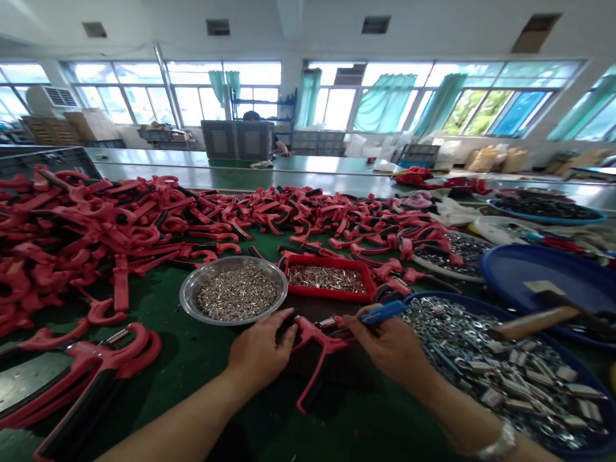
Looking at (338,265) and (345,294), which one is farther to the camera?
(338,265)

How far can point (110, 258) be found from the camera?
375mm

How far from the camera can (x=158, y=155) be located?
19.866 ft

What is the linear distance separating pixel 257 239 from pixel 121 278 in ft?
1.11

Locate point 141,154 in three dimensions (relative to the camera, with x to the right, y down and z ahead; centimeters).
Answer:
(-520.1, -319.9, 549.9)

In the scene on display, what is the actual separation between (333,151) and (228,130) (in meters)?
3.94

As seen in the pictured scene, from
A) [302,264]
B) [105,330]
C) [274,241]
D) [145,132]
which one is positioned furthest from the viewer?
[145,132]

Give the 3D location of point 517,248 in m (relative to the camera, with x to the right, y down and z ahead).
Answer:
(0.489, 0.058, 0.560)

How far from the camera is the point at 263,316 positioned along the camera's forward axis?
11.66 inches

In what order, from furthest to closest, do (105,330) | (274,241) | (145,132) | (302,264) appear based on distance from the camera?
(145,132), (274,241), (302,264), (105,330)

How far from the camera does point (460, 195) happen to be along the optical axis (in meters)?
1.31

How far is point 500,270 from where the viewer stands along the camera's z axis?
19.57 inches

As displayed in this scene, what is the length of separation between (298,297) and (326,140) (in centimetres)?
537.6

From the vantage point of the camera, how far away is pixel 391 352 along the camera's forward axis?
0.23 m

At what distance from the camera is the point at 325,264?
1.579ft

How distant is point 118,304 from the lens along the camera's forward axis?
29.9cm

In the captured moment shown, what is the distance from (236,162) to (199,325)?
1885 mm

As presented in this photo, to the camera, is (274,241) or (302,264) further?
(274,241)

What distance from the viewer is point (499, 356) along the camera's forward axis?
0.35 m

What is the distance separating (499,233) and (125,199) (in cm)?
108.9

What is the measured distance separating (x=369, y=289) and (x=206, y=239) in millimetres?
453

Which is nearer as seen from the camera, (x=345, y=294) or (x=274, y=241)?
(x=345, y=294)

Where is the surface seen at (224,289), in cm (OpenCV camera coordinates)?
(-16.4, 15.2, 36.5)
